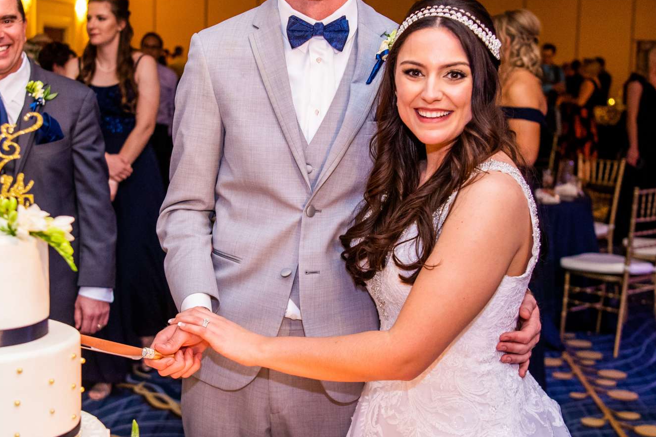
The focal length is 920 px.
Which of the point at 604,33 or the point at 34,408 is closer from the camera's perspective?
the point at 34,408

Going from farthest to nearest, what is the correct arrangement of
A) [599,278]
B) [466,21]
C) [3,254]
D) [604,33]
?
[604,33]
[599,278]
[466,21]
[3,254]

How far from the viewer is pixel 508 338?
6.64 feet

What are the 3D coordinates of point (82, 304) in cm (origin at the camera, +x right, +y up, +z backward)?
(-87, -30, -321)

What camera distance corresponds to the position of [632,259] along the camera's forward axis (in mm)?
6419

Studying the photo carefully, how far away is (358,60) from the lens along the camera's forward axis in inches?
83.1

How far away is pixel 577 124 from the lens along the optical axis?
10181 mm

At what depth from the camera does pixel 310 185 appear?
6.62ft

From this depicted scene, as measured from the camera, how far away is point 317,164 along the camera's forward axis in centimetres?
203

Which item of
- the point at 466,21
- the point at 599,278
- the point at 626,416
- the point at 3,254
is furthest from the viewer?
the point at 599,278

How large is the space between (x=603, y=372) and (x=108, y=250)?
3648 millimetres

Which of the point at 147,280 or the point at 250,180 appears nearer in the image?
the point at 250,180

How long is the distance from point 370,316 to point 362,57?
0.59m

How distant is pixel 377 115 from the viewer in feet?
6.65

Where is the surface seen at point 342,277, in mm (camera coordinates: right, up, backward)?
(30, -128, -2051)

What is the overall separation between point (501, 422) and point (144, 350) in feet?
2.48

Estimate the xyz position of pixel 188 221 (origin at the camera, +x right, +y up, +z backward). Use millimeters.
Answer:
(-318, -8, -2093)

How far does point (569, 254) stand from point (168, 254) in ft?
15.8

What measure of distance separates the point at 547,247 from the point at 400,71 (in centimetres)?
70

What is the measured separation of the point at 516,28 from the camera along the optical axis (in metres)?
4.47

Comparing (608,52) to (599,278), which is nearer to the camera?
(599,278)

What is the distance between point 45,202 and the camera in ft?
10.0

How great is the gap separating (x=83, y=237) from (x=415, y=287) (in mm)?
1746
